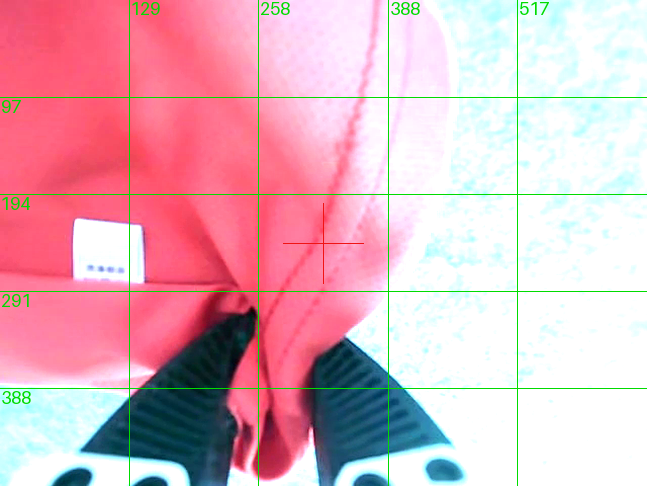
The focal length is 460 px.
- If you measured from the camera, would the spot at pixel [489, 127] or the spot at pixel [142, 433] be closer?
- the spot at pixel [142, 433]
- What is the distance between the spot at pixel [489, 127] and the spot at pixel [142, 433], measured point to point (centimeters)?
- 9.5 centimetres
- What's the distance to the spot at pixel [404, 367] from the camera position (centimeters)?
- 13.1 centimetres
